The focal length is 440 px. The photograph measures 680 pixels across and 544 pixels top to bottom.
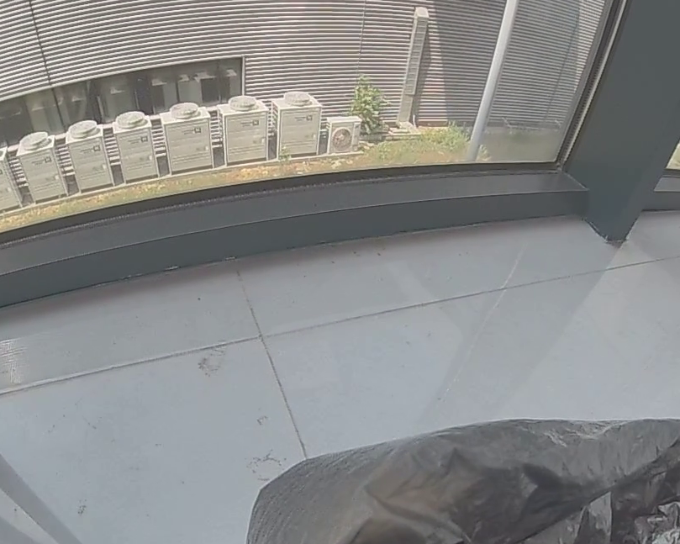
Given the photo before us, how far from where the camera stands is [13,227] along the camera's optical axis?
0.49 meters

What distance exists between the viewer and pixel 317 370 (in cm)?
45.8

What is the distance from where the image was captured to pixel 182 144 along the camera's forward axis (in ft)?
1.79

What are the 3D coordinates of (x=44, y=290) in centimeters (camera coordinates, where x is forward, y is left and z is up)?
(46.9, 36.5, -0.9)

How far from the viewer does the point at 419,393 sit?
0.46m

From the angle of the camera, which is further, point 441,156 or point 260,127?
point 441,156

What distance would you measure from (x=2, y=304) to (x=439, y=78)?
2.229 feet

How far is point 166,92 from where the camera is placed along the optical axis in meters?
0.50

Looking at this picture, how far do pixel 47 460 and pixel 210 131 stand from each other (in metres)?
0.44

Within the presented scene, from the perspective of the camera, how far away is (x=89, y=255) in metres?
0.48

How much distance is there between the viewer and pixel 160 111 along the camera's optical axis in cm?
50.8

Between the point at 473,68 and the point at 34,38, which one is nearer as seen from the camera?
the point at 34,38

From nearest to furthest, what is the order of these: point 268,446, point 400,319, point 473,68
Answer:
point 268,446 → point 400,319 → point 473,68

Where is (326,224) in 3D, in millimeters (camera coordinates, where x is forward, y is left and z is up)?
(607, 17, 65)

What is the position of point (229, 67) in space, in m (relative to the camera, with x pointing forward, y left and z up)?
(0.515, 0.123, 0.254)

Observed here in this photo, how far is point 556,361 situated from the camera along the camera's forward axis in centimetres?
52.8

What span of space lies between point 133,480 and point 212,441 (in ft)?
0.27

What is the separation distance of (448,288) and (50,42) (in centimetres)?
56.4

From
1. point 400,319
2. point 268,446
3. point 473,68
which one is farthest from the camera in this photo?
point 473,68

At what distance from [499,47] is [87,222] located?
2.125ft

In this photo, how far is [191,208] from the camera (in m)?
0.57

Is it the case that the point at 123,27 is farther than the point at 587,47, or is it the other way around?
the point at 587,47

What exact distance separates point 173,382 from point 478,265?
1.491ft
